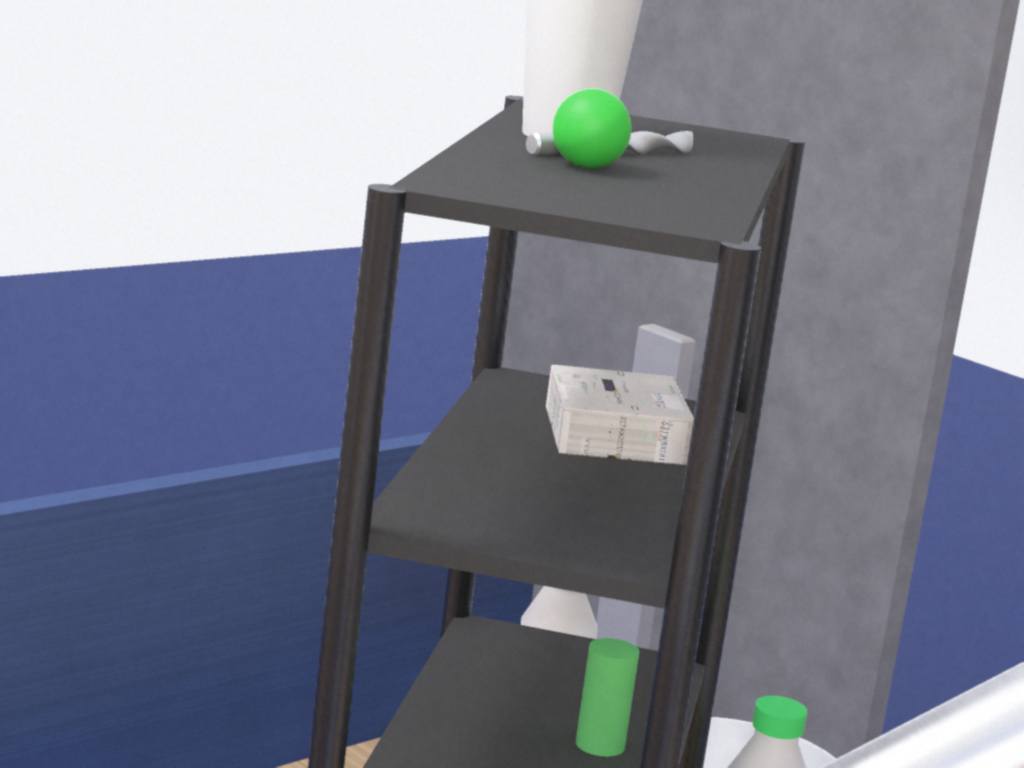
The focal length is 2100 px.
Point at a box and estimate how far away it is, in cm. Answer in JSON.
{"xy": [618, 415], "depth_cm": 114.4}
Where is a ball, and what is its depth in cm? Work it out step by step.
Position in the image: (591, 128)
Opposite edges: (563, 156), (619, 100)
Size in pixels = √((619 - 563)² + (156 - 100)²) = 79 px
Real size ≈ 3.9 cm
Distance from the camera = focal length × real size / size in pixels = 2100 × 3.9 / 79 = 103.7 cm
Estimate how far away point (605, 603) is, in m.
3.320
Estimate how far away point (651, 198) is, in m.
1.005
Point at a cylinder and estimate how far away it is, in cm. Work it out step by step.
Position in the image: (607, 696)
Opposite edges: (599, 755), (615, 639)
Size in pixels = √((615 - 599)² + (755 - 639)²) = 117 px
Real size ≈ 6.5 cm
Distance from the camera = focal length × real size / size in pixels = 2100 × 6.5 / 117 = 116.7 cm
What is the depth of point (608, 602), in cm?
331.5
